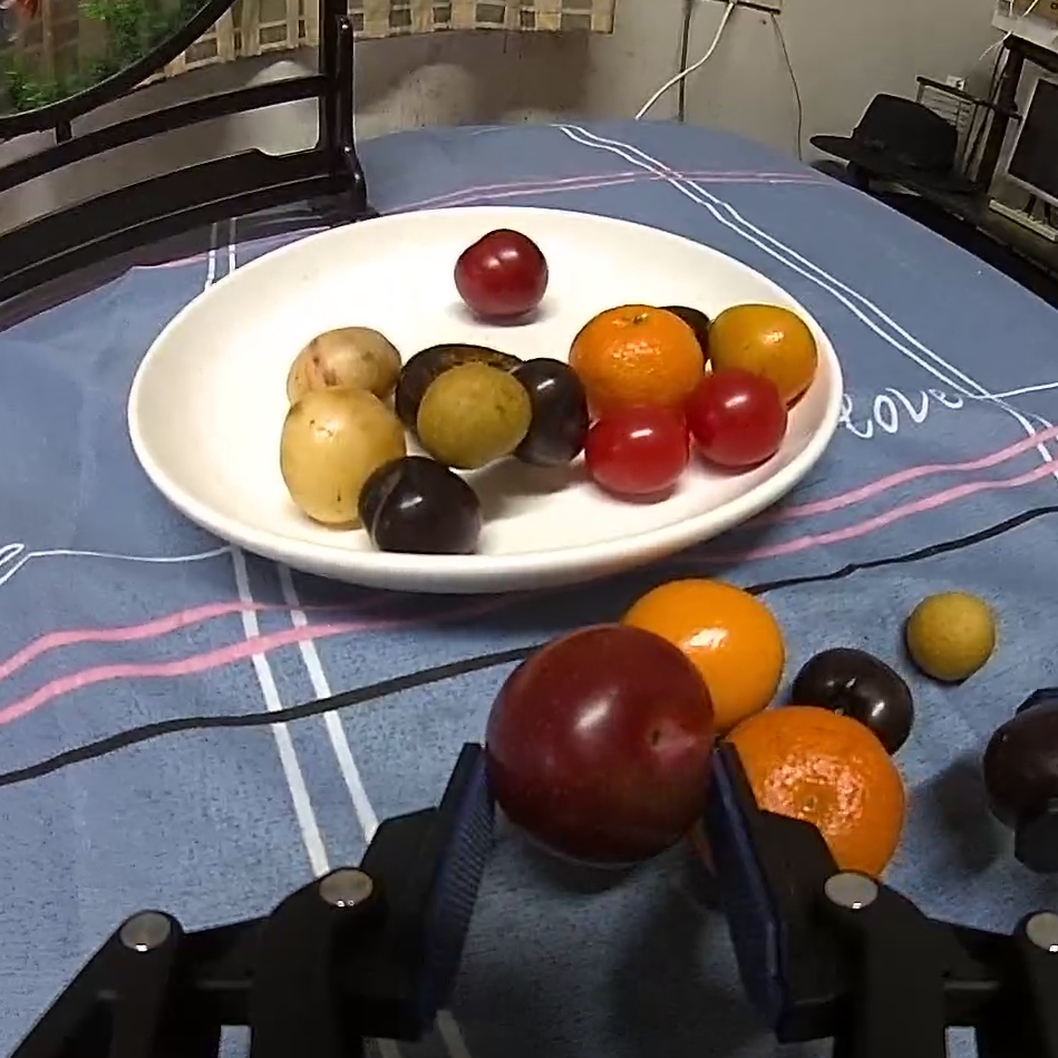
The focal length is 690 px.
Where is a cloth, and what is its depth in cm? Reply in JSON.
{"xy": [38, 769], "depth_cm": 12.8}
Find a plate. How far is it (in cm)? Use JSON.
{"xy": [205, 502], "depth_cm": 16.1}
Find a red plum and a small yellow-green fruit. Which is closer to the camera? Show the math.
Red plum: at (601, 741), depth ≈ 9.9 cm
Small yellow-green fruit: at (951, 636), depth ≈ 16.7 cm
Comparison: 9.9 < 16.7
Closer to the camera: red plum
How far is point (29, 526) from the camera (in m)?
0.177
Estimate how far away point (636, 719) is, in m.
0.102
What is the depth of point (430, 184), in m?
0.399
